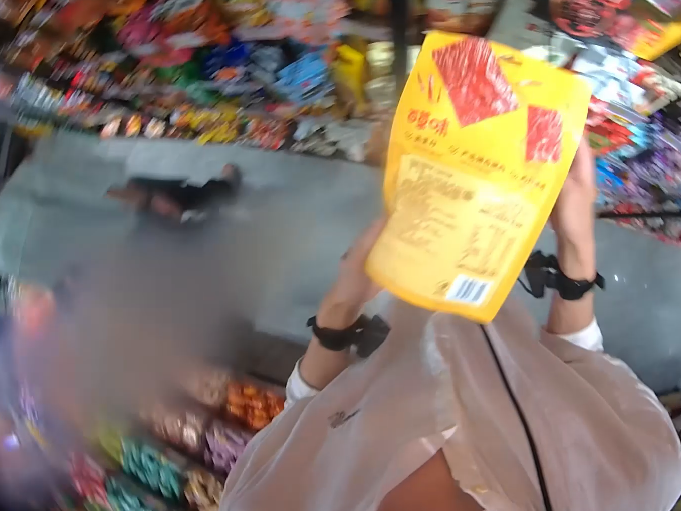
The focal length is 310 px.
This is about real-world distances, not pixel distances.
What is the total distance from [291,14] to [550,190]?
661 millimetres

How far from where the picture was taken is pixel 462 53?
0.689 feet

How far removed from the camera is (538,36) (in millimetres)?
415

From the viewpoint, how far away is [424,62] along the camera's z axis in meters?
0.228

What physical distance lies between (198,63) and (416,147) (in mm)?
1034

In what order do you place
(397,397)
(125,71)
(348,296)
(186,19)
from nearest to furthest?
1. (397,397)
2. (348,296)
3. (186,19)
4. (125,71)

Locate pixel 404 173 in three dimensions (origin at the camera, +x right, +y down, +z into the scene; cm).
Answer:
(5.7, -7.4, 26.7)

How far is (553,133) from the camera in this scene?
19.7 cm

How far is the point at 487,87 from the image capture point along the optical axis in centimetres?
20.6

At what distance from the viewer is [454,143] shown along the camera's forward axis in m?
0.229

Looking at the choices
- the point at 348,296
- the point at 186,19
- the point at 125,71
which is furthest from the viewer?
the point at 125,71

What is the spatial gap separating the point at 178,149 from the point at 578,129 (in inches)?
76.97

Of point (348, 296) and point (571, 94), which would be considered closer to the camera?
point (571, 94)

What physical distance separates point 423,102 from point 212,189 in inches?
64.58

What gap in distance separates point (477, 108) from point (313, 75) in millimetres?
717

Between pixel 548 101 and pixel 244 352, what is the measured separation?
59.04 inches

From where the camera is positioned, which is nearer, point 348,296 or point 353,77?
point 348,296

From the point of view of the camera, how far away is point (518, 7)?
0.397 m

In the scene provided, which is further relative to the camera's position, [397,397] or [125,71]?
[125,71]

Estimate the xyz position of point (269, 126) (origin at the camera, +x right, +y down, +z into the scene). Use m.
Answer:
(-0.381, -0.643, 1.456)

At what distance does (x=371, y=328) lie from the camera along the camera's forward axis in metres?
0.391

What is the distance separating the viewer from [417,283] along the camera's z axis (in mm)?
277

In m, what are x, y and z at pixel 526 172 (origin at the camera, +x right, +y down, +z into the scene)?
(0.154, -0.068, 0.218)
